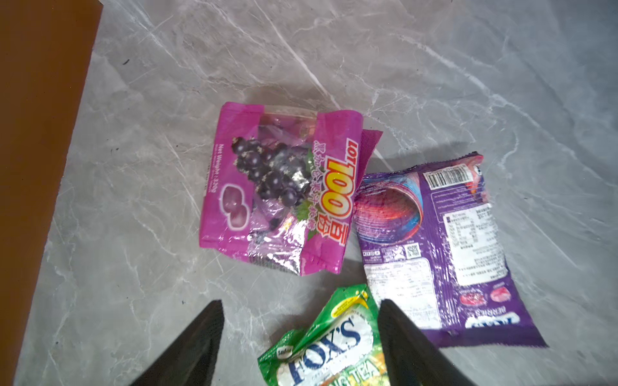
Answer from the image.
How far does the camera sit from the magenta packet located at 290,157? In m, please.
=> 0.189 m
What's the distance to the large green snack bag located at 333,354 from the camera position? In m, please.
=> 0.196 m
Does the magenta packet located at 290,157 fit in 0.3 m of space side to side? (yes/no)
=> yes
From the camera, how far is the purple packet located at 434,261? In m, please.
=> 0.191 m
